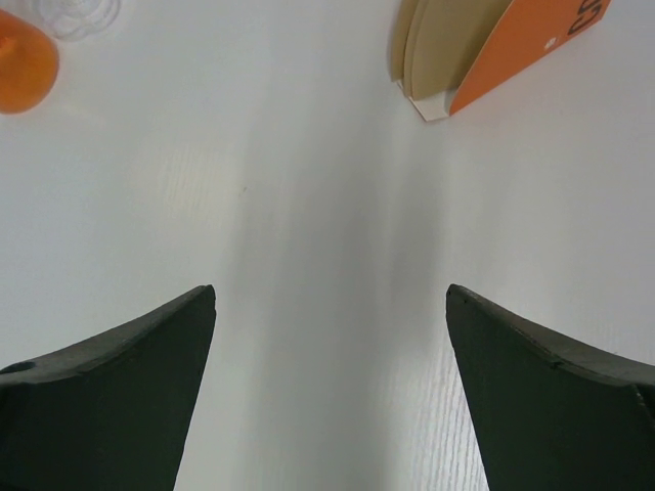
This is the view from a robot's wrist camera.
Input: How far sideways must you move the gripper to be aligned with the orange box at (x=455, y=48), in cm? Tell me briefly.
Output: 8.7 cm right, approximately.
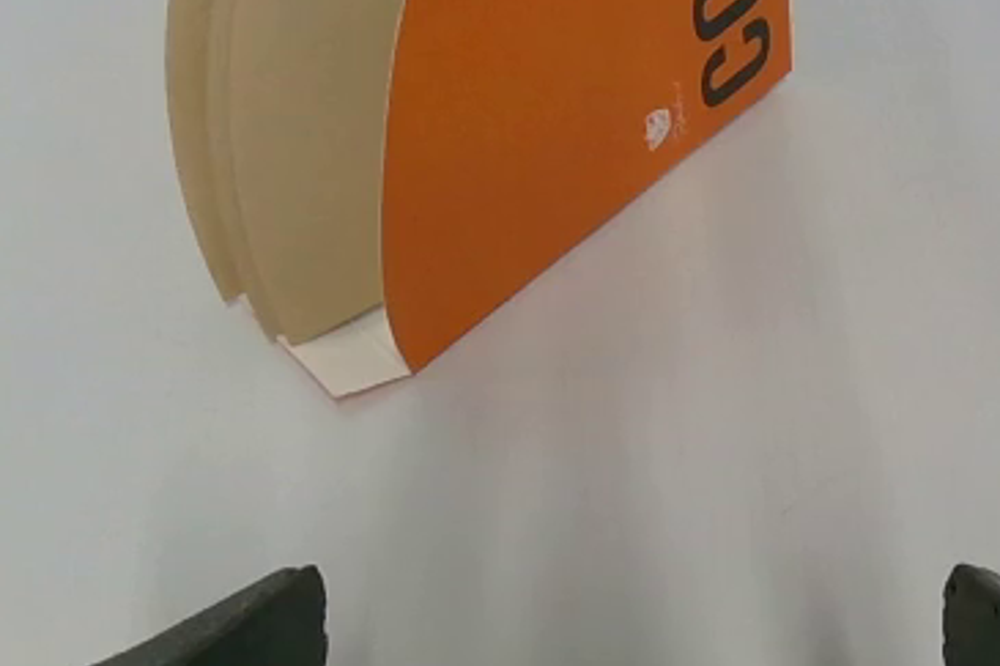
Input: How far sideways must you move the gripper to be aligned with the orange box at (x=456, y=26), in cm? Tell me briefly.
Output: 3.1 cm left, approximately.
